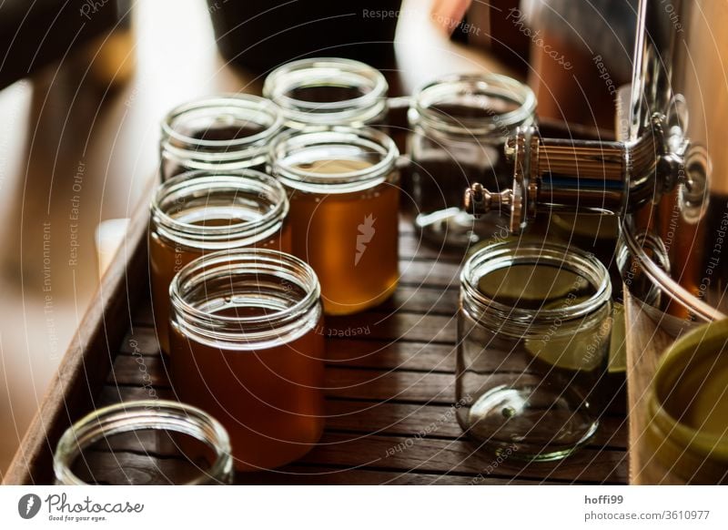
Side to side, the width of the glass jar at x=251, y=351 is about 8 centimetres.
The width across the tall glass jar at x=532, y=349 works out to 8 centimetres.
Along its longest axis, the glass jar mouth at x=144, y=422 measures 8 centimetres.
